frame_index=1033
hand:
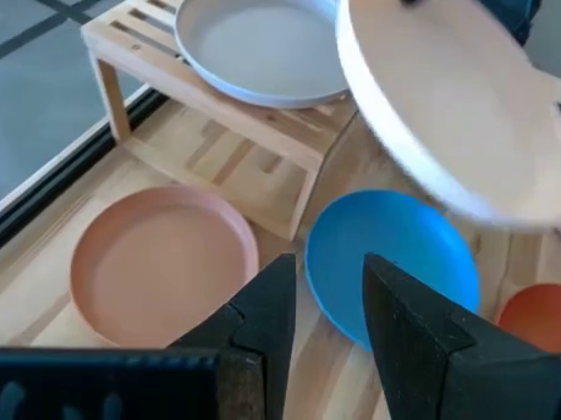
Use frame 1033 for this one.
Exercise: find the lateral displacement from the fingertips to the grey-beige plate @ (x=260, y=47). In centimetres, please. The left/right gap between the gripper fingers and the grey-beige plate @ (x=260, y=47) measures 4.7 centimetres to the left.
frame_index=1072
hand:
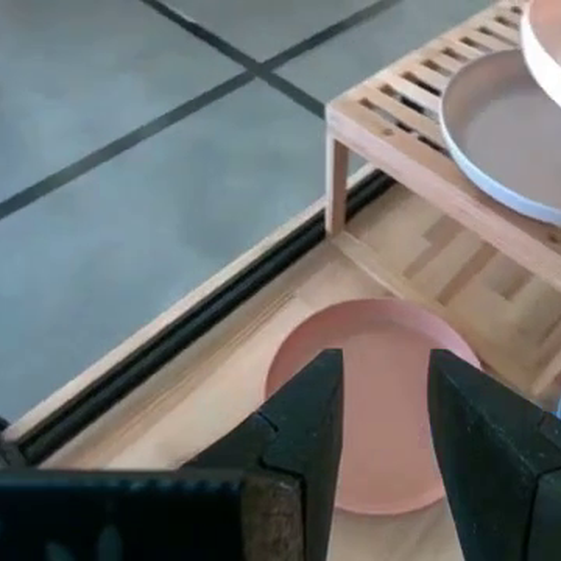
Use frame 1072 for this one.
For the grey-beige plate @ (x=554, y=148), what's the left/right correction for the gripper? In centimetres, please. Measured sideways from the fingers, the position of the grey-beige plate @ (x=554, y=148) is 13.8 centimetres to the right.
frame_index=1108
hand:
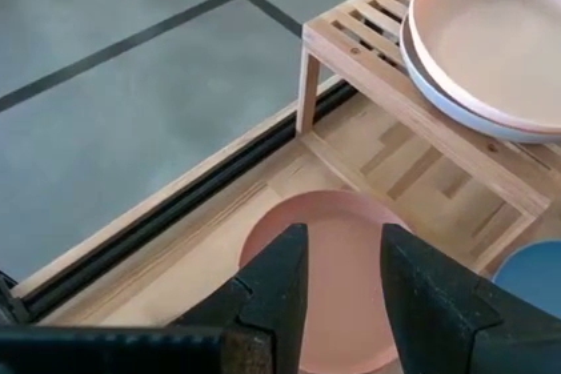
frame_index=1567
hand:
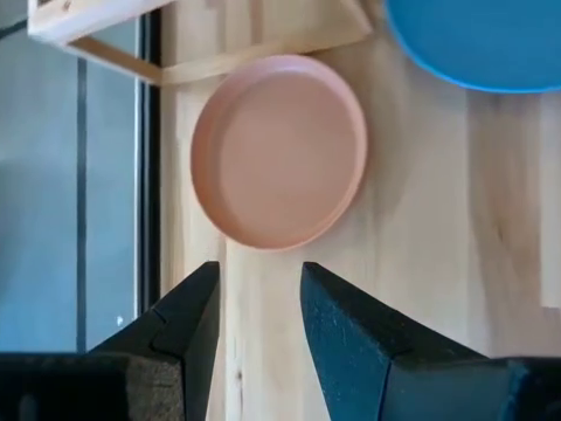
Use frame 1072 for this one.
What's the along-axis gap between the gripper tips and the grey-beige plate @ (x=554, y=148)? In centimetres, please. The forward distance from the fingertips along the approach axis to the grey-beige plate @ (x=554, y=148) is 27.5 centimetres.
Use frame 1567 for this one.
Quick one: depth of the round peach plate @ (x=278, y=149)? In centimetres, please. The round peach plate @ (x=278, y=149) appears at a camera distance of 37.8 centimetres.
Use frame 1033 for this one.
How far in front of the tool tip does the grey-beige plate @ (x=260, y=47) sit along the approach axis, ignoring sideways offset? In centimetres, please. The along-axis distance from the fingertips to the grey-beige plate @ (x=260, y=47) works out to 31.0 centimetres.
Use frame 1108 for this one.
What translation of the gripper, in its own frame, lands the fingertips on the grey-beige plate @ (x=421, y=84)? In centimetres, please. The fingertips will meet the grey-beige plate @ (x=421, y=84) after a gripper-frame move of 7.5 centimetres to the right, 0.3 centimetres up and 23.9 centimetres forward.
